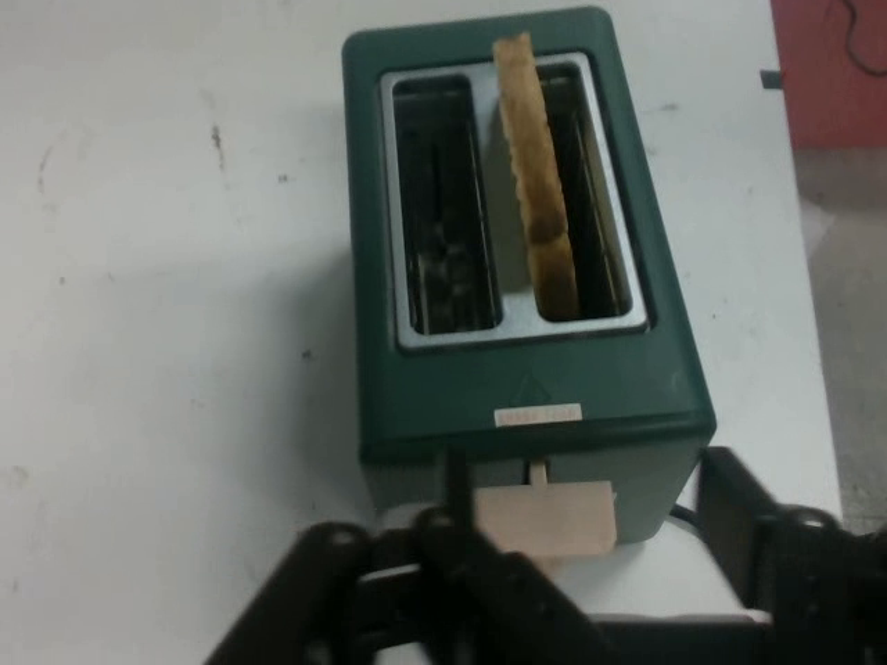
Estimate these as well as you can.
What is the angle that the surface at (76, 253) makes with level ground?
0°

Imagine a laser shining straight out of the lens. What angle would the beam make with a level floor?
61°

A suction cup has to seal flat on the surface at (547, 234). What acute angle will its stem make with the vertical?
81°

